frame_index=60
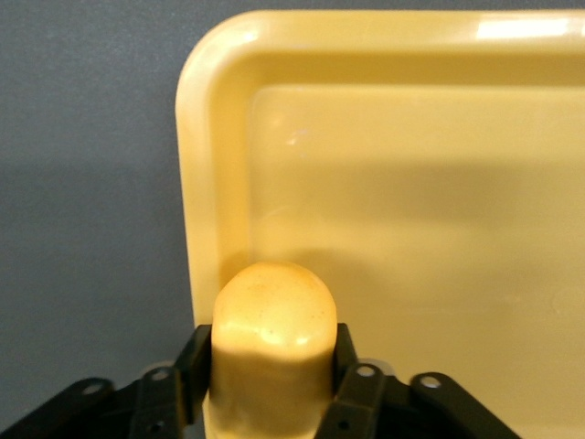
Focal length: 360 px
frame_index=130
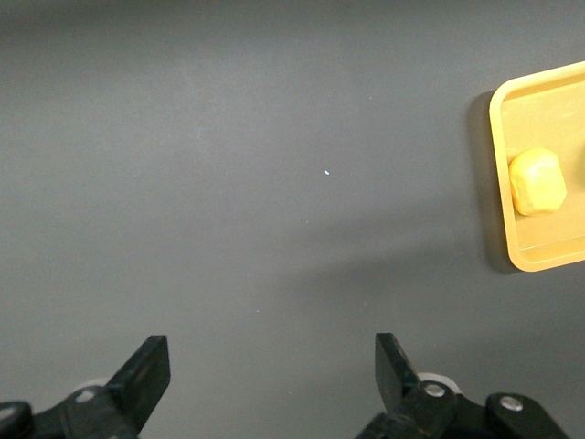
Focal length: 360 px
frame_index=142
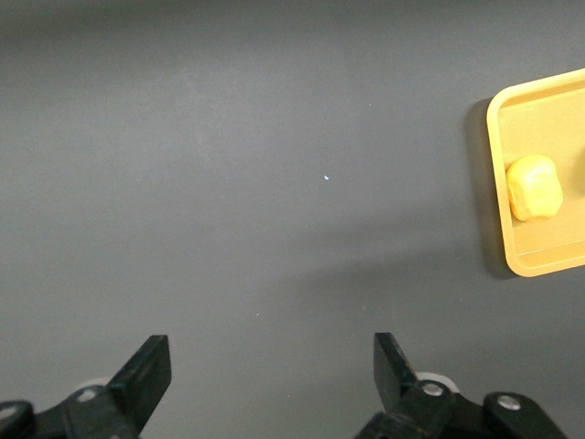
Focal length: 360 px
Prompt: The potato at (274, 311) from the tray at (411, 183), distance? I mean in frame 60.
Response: around 9.4 cm

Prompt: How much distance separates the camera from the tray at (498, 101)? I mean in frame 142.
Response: around 45.3 cm

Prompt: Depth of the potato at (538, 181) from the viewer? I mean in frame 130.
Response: around 44.5 cm

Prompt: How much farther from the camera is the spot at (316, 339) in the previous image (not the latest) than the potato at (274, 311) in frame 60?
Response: 40.5 cm

